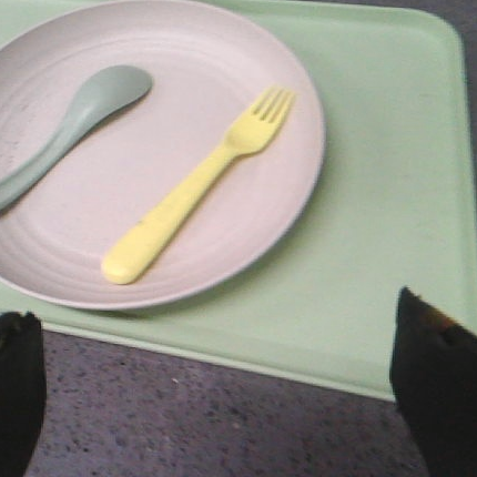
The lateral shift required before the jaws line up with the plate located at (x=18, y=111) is 13 cm left.
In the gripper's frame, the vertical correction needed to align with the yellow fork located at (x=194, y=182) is 3 cm down.
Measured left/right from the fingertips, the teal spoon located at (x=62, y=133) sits 9 cm left.
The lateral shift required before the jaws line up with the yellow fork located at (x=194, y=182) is 1 cm left.
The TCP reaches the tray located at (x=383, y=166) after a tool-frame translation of 10 cm right, 3 cm down and 21 cm forward.
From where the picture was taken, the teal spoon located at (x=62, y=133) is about 34 cm away.
